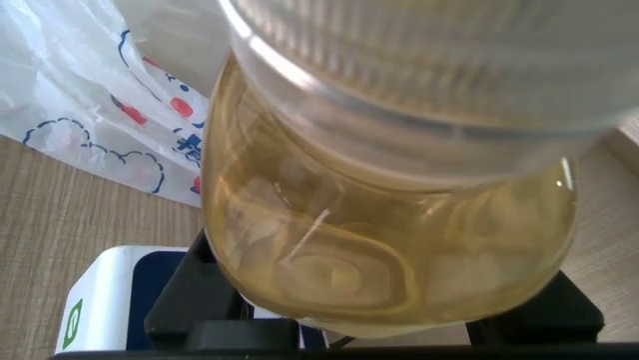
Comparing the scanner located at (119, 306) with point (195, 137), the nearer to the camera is the scanner located at (119, 306).
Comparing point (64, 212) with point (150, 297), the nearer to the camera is point (150, 297).
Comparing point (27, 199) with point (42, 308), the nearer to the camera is point (42, 308).
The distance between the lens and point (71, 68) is 21.1 centimetres.
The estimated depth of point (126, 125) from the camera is 22.0 centimetres.
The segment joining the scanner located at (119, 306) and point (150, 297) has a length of 1.2 centimetres.
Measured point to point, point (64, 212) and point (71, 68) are 9.5 centimetres apart.
